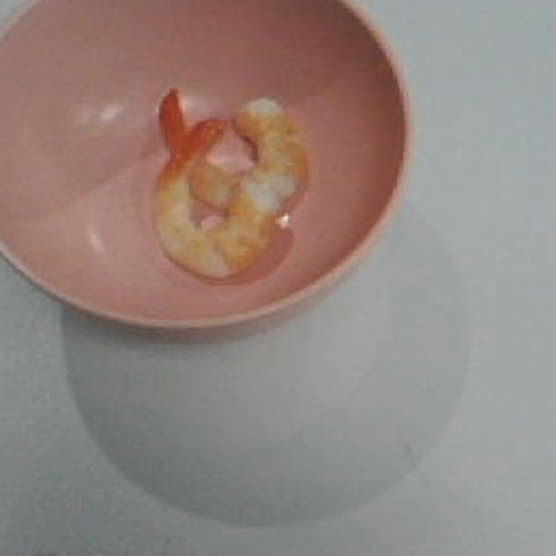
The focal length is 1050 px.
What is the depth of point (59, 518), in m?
0.332
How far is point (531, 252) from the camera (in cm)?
37.8
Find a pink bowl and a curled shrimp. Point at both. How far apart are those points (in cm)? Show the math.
Pink bowl: at (209, 22), depth ≈ 35.9 cm
Curled shrimp: at (213, 252), depth ≈ 35.4 cm
Difference in the image plane ≈ 7.8 cm
Depth difference = 35.9 - 35.4 = 0.5 cm
Straight-line distance = √(difference in the image plane² + depth difference²) = √(7.8² + 0.5²) = 7.8 cm
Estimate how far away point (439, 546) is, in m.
0.337
